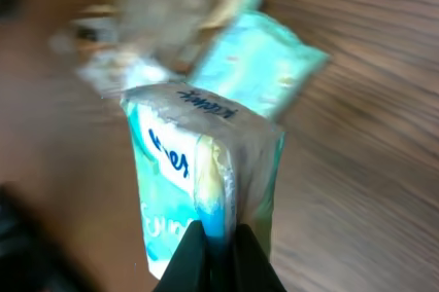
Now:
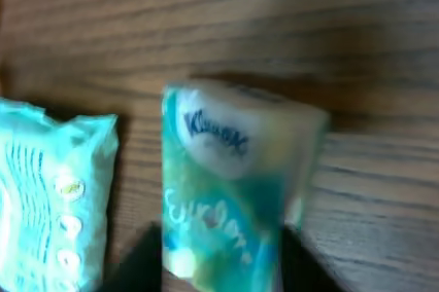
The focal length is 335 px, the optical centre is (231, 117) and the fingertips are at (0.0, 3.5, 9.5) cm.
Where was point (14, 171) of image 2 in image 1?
[257, 58]
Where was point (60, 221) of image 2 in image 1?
[261, 95]
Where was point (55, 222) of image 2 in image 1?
[260, 95]
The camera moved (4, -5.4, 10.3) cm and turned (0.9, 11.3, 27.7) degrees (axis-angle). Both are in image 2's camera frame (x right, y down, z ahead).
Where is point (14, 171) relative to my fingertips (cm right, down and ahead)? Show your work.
Match in image 1: (257, 58)
Lens distortion: small
Corrected for the turn = (257, 58) rotated by (-0.9, -11.3, -27.7) degrees = (164, 73)
Disparity in x = 164 - 14 = 150 px
Pixels from centre = 164 - 231 = -67 px
Depth = (focal length · move right - pixels from centre · move ahead) / disparity = (335 · 4 - (-67) · 10.3) / 150 = (1340 - (-690.1)) / 150 = 2030.1 / 150 = 13.5 cm
Right of the camera = (x - centre x) · depth / focal length = (14 - 231) · 13.5 / 335 = -8.7 cm
Down from the camera = (y - centre y) · depth / focal length = (171 - 117) · 13.5 / 335 = 2.2 cm
Offset = (right, down, depth) - fingertips = (-8.7, 2.2, 13.5) - (0.0, 3.5, 9.5) = (-8.7, -1.3, 4.0) cm
Is that point where the fingertips would close? no
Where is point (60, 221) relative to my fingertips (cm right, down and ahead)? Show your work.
Match in image 1: (261, 95)
Lens distortion: small
Corrected for the turn = (261, 95) rotated by (-0.9, -11.3, -27.7) degrees = (185, 104)
Disparity in x = 185 - 60 = 125 px
Pixels from centre = 185 - 231 = -46 px
Depth = (focal length · move right - pixels from centre · move ahead) / disparity = (335 · 4 - (-46) · 10.3) / 125 = (1340 - (-473.8)) / 125 = 1813.8 / 125 = 14.5 cm
Right of the camera = (x - centre x) · depth / focal length = (60 - 231) · 14.5 / 335 = -7.4 cm
Down from the camera = (y - centre y) · depth / focal length = (221 - 117) · 14.5 / 335 = 4.5 cm
Offset = (right, down, depth) - fingertips = (-7.4, 4.5, 14.5) - (0.0, 3.5, 9.5) = (-7.4, 1.0, 5.0) cm
Is that point where the fingertips would close? no
